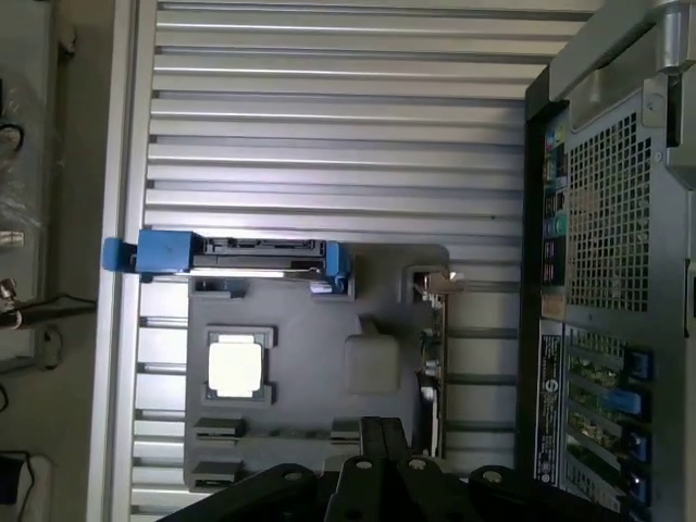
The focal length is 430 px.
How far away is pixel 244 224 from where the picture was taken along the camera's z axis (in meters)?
0.37

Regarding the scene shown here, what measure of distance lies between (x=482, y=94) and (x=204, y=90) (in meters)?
0.24

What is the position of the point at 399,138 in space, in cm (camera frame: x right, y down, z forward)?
(4.5, -11.0, 36.8)

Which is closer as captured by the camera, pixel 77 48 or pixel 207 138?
pixel 207 138

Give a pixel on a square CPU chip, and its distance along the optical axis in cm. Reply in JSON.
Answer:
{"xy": [236, 364], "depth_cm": 33.9}

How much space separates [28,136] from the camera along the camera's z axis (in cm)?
111.3

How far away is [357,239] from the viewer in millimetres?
365

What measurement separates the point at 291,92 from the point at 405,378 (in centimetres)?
26.3

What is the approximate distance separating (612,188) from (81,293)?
1.34 meters

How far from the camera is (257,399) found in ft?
1.12

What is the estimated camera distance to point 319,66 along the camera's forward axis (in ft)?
1.22

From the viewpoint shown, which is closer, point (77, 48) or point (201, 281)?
point (201, 281)

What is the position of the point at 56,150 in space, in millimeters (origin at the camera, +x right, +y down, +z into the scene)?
(-810, -322, 1179)

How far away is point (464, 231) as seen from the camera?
0.36 meters

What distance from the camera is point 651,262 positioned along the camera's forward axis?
8.57 inches

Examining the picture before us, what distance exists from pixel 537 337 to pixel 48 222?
4.152 feet

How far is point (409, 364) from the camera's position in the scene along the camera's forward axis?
35.3cm

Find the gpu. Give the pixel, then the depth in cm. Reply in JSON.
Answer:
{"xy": [434, 360], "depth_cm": 28.6}

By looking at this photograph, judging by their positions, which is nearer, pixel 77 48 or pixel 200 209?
pixel 200 209
